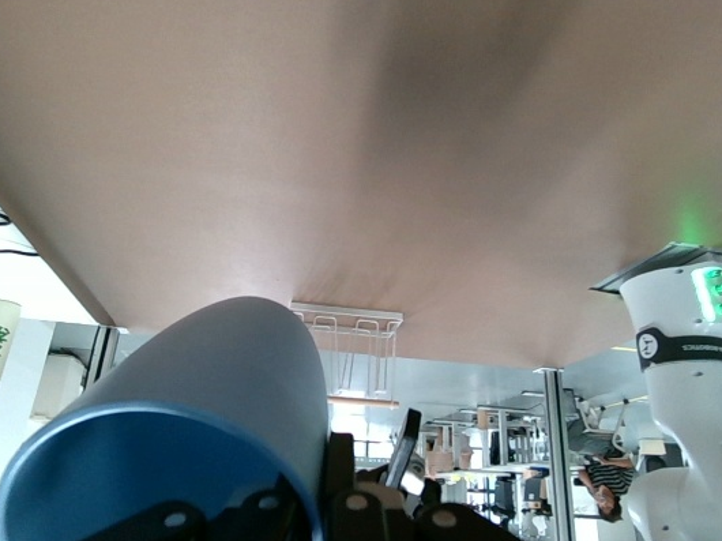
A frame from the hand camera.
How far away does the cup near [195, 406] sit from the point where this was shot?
11.9 cm

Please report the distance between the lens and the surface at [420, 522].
10.9 cm

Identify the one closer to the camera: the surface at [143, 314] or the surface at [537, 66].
The surface at [537, 66]

